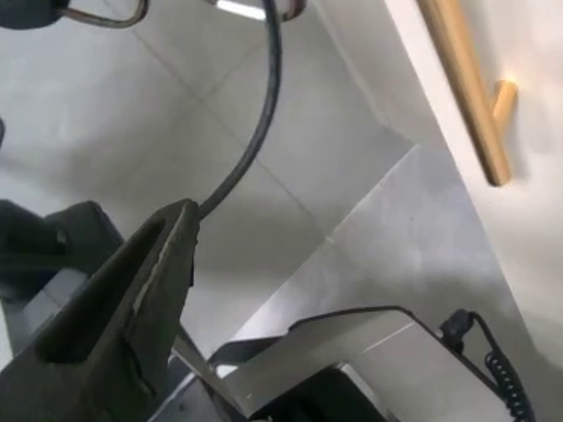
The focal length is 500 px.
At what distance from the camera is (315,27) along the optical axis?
2.319 feet

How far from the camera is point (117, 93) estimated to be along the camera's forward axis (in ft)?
2.11

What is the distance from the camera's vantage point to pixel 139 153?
27.43 inches

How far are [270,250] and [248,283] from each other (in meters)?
0.08

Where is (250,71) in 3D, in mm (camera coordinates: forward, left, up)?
(698, 39, 191)

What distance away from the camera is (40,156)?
2.142 feet

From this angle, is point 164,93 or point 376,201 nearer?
point 164,93

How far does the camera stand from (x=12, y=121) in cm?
61.7

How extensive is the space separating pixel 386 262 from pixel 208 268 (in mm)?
316

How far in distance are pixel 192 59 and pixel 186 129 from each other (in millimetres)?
96

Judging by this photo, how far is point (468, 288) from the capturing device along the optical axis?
77.3cm

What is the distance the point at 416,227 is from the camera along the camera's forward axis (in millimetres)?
877

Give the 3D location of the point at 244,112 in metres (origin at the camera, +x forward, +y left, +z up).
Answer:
(0.731, 0.050, 0.141)

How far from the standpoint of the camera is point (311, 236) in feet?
3.07

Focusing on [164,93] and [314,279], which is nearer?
[164,93]

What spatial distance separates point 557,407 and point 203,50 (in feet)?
2.19

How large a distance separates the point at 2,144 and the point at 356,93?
0.49 metres

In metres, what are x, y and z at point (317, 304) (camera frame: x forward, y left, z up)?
(0.942, -0.071, -0.181)

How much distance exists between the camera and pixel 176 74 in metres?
0.66

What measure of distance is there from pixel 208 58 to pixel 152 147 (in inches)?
5.58

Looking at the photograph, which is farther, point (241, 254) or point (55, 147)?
point (241, 254)
